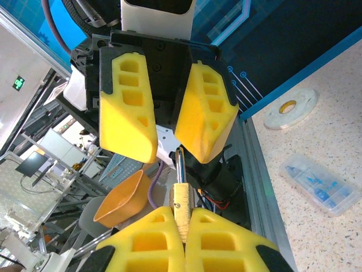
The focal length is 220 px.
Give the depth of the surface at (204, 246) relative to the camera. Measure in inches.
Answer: 2.9
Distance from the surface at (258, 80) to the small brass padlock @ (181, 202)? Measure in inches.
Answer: 24.8
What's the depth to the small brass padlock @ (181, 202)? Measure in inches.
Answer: 3.5
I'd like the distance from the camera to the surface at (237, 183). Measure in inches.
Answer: 17.4
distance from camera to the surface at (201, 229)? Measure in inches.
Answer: 2.9
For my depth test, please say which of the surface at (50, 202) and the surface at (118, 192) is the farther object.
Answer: surface at (50, 202)
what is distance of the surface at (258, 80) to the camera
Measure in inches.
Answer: 25.4
